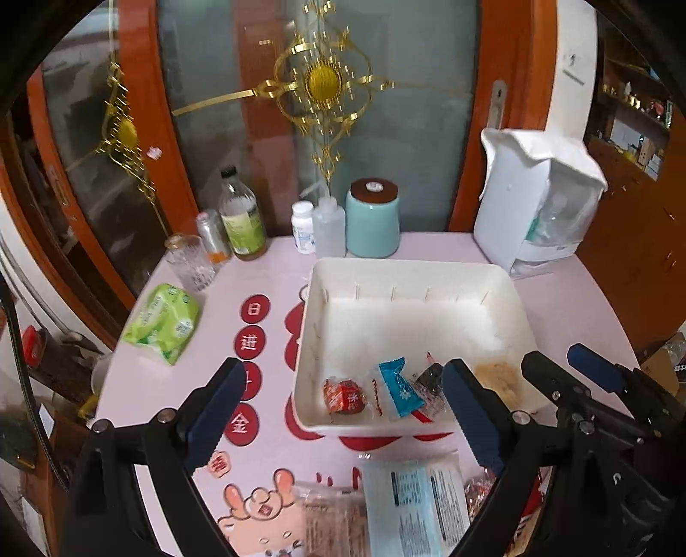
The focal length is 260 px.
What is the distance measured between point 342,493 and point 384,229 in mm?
426

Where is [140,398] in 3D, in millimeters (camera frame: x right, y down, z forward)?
(-337, 181, 321)

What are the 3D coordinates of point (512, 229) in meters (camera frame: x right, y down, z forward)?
(0.316, -0.112, 0.403)

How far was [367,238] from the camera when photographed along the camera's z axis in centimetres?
48.6

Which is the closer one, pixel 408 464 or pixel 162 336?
pixel 408 464

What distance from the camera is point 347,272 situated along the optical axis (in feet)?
1.35

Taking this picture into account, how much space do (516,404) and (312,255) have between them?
18.15 inches

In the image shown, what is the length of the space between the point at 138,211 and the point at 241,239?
1.253 ft

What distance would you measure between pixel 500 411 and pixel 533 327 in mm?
456

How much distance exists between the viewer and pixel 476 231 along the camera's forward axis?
525 mm

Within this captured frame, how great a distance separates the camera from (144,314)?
1.171ft

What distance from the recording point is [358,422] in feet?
1.02

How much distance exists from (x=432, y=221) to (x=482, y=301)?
269 millimetres

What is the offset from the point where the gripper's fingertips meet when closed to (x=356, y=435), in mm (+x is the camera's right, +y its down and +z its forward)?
(19, 144, 160)

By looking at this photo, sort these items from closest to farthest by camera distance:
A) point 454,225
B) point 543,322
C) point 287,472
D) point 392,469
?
point 392,469 → point 287,472 → point 543,322 → point 454,225

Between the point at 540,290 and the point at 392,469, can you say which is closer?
the point at 392,469

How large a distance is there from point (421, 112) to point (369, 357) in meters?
0.46

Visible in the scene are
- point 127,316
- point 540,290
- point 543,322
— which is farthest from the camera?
point 127,316

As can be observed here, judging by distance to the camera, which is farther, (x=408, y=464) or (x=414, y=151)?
(x=414, y=151)

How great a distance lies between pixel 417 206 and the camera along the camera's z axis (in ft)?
1.93

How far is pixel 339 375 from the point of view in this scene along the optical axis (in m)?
0.36

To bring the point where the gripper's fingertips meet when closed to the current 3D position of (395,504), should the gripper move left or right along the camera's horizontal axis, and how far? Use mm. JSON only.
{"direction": "right", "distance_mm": 58}

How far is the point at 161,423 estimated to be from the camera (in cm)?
6.2

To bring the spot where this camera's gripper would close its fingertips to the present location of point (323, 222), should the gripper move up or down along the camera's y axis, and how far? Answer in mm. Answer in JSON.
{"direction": "up", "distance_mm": 154}

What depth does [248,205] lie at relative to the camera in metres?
0.46

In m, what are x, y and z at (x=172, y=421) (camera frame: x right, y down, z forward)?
(-0.054, 0.042, 0.064)

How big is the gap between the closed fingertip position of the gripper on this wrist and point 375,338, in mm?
282
